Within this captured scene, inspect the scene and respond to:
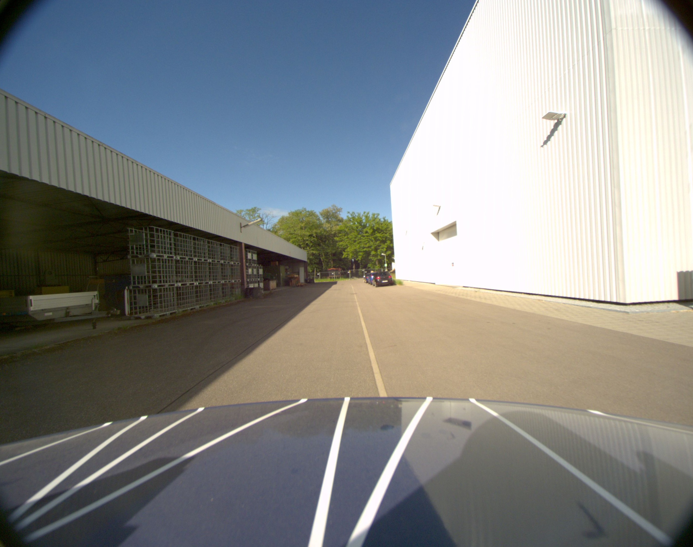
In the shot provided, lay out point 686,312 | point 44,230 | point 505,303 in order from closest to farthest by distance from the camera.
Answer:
point 686,312, point 505,303, point 44,230

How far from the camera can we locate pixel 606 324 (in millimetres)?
5528

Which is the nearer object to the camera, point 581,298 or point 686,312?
point 686,312

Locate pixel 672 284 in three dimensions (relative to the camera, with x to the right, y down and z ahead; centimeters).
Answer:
(836, 21, 627)

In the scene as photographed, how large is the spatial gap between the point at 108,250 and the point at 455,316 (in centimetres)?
2672

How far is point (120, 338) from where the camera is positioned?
6.92 meters

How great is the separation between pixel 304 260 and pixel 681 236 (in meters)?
40.6

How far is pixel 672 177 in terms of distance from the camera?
6202mm

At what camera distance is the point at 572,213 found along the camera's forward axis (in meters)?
7.65

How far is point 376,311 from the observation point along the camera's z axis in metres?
10.1

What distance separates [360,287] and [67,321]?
68.2 feet

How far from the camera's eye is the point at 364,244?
5194cm

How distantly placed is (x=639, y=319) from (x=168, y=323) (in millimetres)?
13900

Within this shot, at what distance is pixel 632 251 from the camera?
6240mm

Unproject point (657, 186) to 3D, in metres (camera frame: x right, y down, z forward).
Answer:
(7.93, -2.30, 6.23)

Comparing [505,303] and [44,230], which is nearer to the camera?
[505,303]

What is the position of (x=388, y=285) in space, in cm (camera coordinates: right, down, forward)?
(429, 95, 2571)

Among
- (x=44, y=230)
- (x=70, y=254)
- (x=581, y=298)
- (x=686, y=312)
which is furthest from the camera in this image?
(x=70, y=254)

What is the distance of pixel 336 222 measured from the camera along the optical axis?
61.2m

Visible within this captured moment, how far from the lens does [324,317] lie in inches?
367

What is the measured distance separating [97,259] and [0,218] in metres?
11.4

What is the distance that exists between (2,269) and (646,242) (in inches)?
1201

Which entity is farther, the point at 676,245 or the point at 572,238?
the point at 572,238
